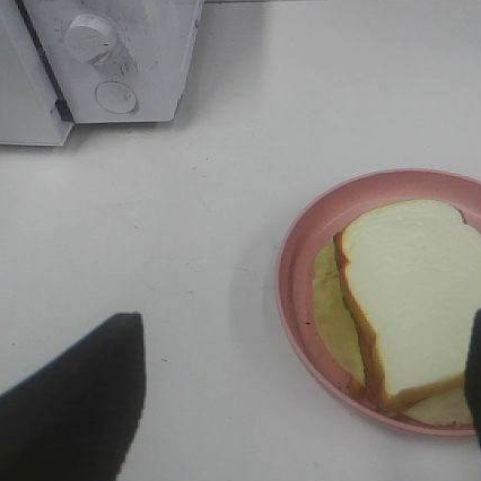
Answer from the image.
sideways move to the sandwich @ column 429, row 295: Right: 0.082 m
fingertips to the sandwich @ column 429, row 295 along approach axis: 0.208 m
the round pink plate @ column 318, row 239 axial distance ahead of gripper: 0.295 m
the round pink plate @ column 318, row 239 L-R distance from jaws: Right: 0.016 m
